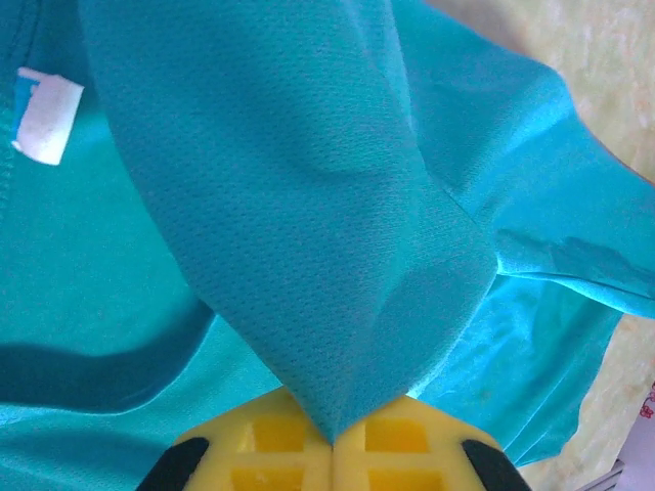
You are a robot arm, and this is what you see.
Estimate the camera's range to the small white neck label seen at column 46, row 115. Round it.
Roughly 12 cm from the viewpoint.
